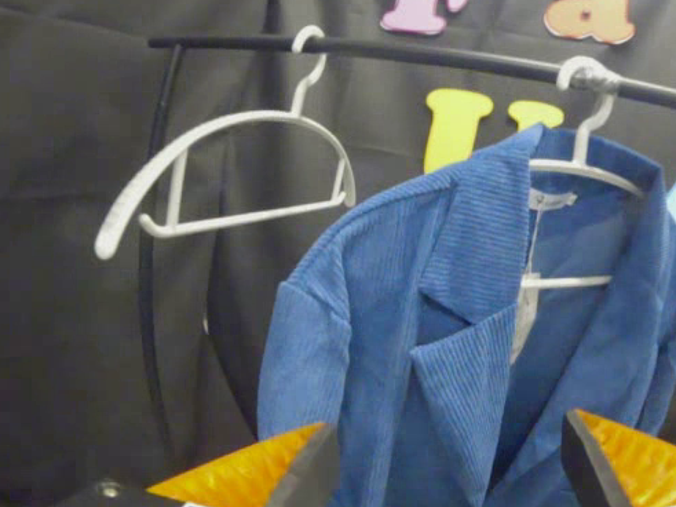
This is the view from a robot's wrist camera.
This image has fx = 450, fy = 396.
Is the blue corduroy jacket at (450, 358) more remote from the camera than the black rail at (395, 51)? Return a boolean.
false

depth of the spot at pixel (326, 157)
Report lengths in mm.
1074

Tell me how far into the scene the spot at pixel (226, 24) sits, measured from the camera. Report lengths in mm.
998

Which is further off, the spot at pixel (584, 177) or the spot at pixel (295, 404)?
spot at pixel (584, 177)

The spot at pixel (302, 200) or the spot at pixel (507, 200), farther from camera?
spot at pixel (302, 200)

